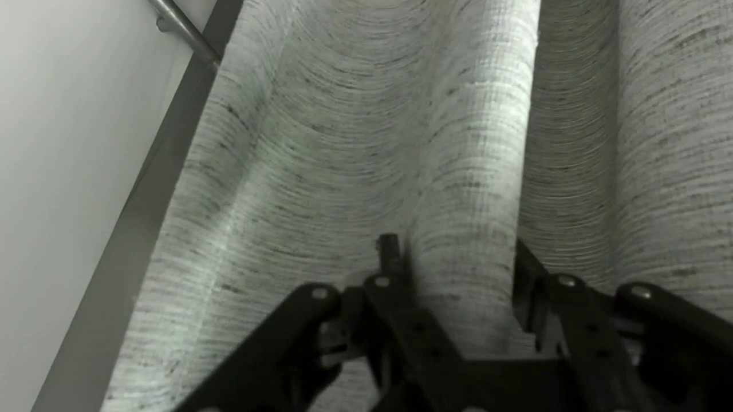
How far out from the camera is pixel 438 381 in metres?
0.078

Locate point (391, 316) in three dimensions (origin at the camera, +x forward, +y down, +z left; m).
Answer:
(0.102, 0.026, -0.006)

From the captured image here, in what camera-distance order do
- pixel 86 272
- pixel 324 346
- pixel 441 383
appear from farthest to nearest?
1. pixel 86 272
2. pixel 324 346
3. pixel 441 383

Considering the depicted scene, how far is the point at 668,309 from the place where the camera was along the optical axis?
11.0 cm

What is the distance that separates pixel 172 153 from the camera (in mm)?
1077

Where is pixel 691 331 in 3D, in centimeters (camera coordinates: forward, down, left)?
(10.1, 3.0, -7.8)

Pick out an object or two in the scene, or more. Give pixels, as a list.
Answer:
- curtain (458, 161)
- white wall (97, 142)

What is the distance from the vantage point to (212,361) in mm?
190

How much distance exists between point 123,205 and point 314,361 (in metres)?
1.006

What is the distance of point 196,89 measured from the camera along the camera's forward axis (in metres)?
1.127

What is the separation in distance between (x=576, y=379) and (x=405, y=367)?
0.108ft

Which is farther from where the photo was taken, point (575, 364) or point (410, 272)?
point (410, 272)

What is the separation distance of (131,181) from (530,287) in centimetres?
103.7

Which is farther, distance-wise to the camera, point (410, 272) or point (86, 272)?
point (86, 272)

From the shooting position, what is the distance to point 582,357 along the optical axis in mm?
86

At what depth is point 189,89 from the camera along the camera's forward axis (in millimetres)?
1108

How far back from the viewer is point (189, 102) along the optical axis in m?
1.111

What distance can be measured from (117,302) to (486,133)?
3.441ft
